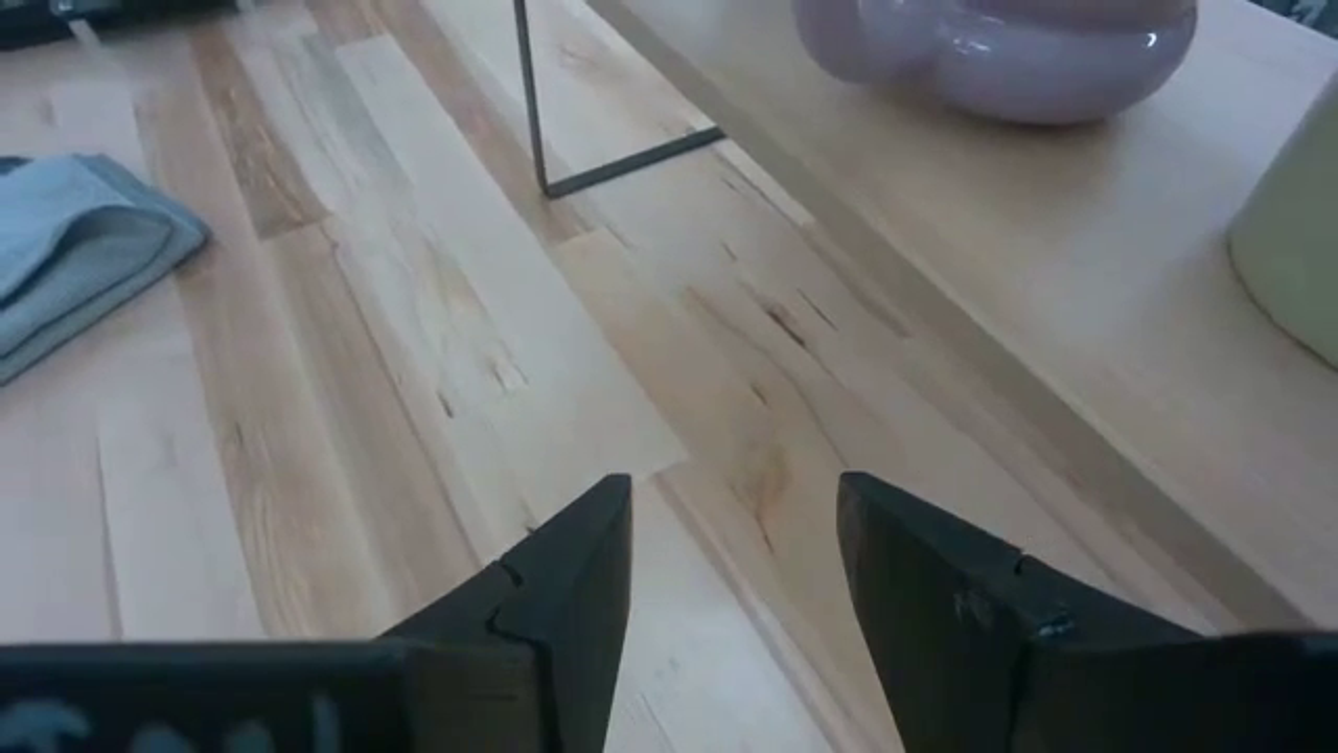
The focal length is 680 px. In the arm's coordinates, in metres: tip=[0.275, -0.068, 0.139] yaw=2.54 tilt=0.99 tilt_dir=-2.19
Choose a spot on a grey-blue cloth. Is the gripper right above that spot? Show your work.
Grey-blue cloth: pixel (99, 233)
Spot straight below the gripper: (682, 702)
Error right in the image ≈ -0.289 m
Error up in the image ≈ 0.204 m
Image right, in the arm's axes = (cos(yaw), sin(yaw)) = (cos(2.54), sin(2.54)) = (-0.824, 0.566)
Image up, in the arm's axes = (-sin(yaw), cos(yaw)) = (-0.566, -0.824)
Move = error right × image right + error up × image up = -0.289 × (-0.824, 0.566) + 0.204 × (-0.566, -0.824) = (0.123, -0.332) m
New position = tip + move = (0.275, -0.068) + (0.123, -0.332) = (0.398, -0.400) m
Length of the move = √(0.123² + (-0.332)²) = 0.354 m
Lined up (within 0.02 m)? 0.354 ≥ 0.02, so no
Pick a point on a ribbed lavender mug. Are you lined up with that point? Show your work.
Ribbed lavender mug: pixel (1033, 61)
Spot straight below the gripper: (682, 702)
Error right in the image ≈ 0.080 m
Error up in the image ≈ 0.117 m
Image right, in the arm's axes = (cos(yaw), sin(yaw)) = (cos(2.54), sin(2.54)) = (-0.824, 0.566)
Image up, in the arm's axes = (-sin(yaw), cos(yaw)) = (-0.566, -0.824)
Move = error right × image right + error up × image up = 0.080 × (-0.824, 0.566) + 0.117 × (-0.566, -0.824) = (-0.132, -0.051) m
New position = tip + move = (0.275, -0.068) + (-0.132, -0.051) = (0.143, -0.119) m
Length of the move = √((-0.132)² + (-0.051)²) = 0.142 m
Lined up (within 0.02 m)? 0.142 ≥ 0.02, so no
